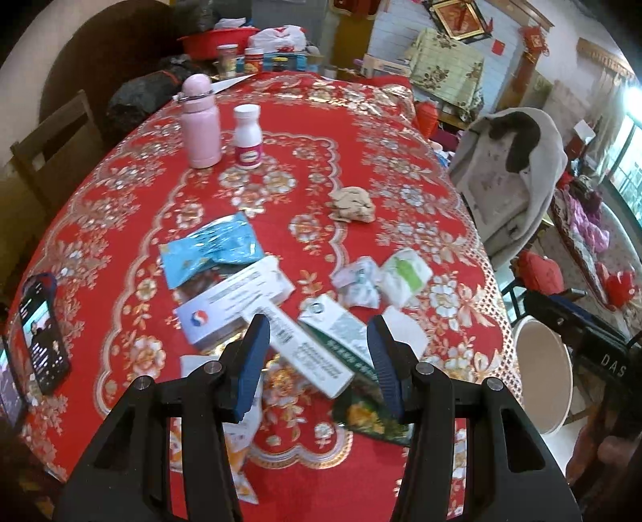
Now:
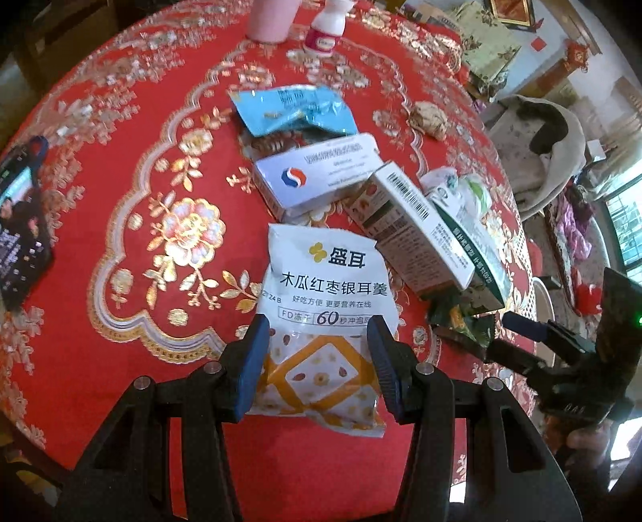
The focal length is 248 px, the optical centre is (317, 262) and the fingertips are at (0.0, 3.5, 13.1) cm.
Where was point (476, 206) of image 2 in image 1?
[401, 288]
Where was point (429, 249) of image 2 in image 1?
[293, 368]
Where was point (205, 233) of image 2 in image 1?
[154, 359]
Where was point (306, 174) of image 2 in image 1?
[208, 314]
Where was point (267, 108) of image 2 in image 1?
[186, 256]
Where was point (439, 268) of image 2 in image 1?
[307, 381]
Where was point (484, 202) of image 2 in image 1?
[417, 277]
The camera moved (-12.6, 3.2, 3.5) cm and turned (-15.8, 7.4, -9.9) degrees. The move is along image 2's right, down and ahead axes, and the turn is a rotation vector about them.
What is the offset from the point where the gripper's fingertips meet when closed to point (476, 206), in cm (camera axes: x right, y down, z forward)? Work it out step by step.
Same point in image 1: (401, 288)
Lens distortion: too large to triangulate
Estimated depth ≈ 23.8 cm
Right of the camera ≈ 18.3 cm
Down from the camera ≈ -6.5 cm
From the fingertips = (right, down, depth) − fingertips = (18.3, -6.5, 23.8) − (0.0, 3.5, 13.1) = (18.3, -10.0, 10.7) cm
If I closed now, would that point be between the fingertips? no
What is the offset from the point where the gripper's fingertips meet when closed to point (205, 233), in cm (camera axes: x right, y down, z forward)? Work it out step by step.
Same point in image 1: (154, 359)
Lens distortion: too large to triangulate
Estimated depth ≈ 15.3 cm
Right of the camera ≈ -7.5 cm
Down from the camera ≈ -2.0 cm
From the fingertips = (right, down, depth) − fingertips = (-7.5, -2.0, 15.3) − (0.0, 3.5, 13.1) = (-7.5, -5.5, 2.2) cm
If I closed now, would that point be between the fingertips? no
